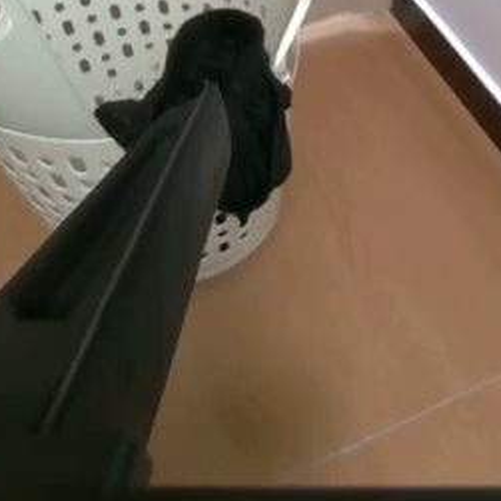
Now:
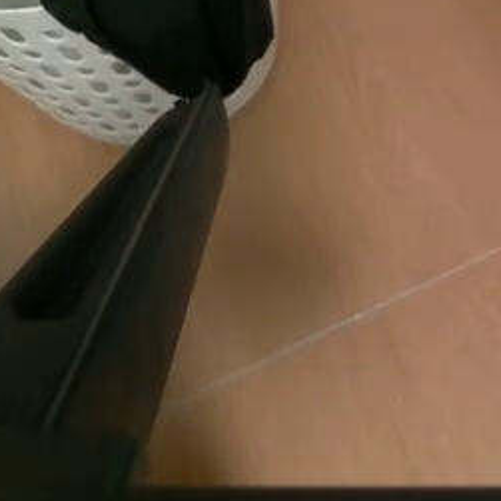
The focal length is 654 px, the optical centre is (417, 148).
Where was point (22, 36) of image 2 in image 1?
[85, 166]
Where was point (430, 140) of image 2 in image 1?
[415, 288]
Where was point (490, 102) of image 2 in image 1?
[468, 256]
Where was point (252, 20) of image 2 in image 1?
[277, 156]
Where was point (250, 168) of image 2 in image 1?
[251, 310]
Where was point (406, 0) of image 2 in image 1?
[394, 172]
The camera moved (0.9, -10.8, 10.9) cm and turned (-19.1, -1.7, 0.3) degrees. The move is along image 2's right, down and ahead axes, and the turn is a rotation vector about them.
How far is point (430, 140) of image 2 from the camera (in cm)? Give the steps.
Same point in image 1: (415, 288)
Lens distortion: small
With the camera's turn undone = (415, 288) rotated by (19.1, 1.7, -0.3) degrees = (435, 67)
Parallax in y = 67 - 140 = -73 px
Pixels from centre = 67 - 148 = -81 px
Depth = (focal length · move down - pixels from centre · move ahead) / parallax = (654 · (-10.8) - (-81) · 10.9) / (-73) = (-7063.2 - (-882.9)) / (-73) = -6180.3 / (-73) = 84.7 cm
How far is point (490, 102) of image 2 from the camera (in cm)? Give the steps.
Same point in image 1: (468, 256)
Lens distortion: small
With the camera's turn undone = (468, 256) rotated by (19.1, 1.7, -0.3) degrees = (488, 36)
Parallax in y = 36 - 102 = -66 px
Pixels from centre = 36 - 148 = -112 px
Depth = (focal length · move down - pixels from centre · move ahead) / parallax = (654 · (-10.8) - (-112) · 10.9) / (-66) = (-7063.2 - (-1220.8)) / (-66) = -5842.4 / (-66) = 88.5 cm
